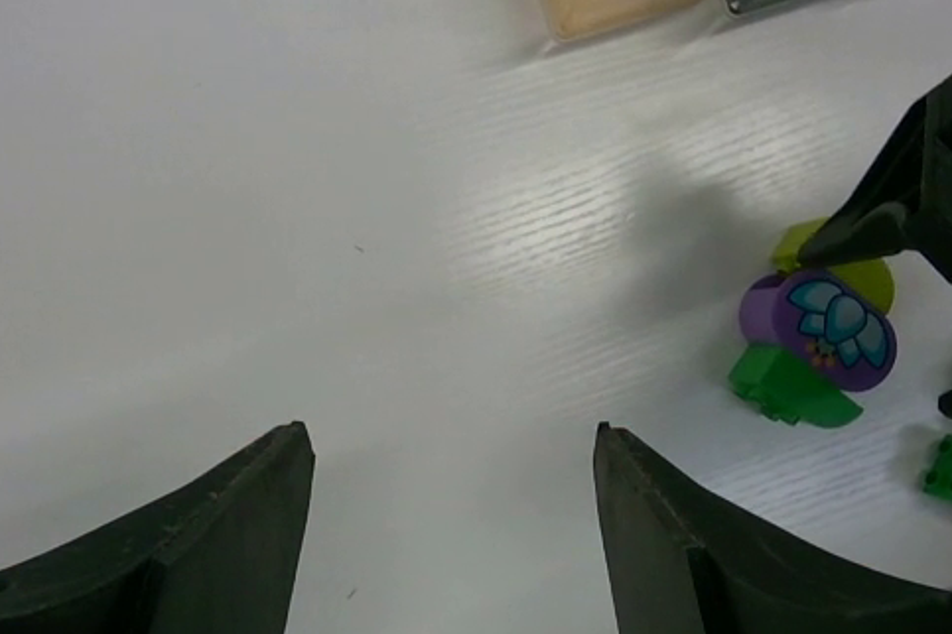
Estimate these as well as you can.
Is the small green lego located at (x=773, y=380) less than 4 centimetres wide from edge to edge?
yes
Horizontally speaking, does the small green lego located at (x=773, y=380) need to move left or right to be in the middle of the image?
left
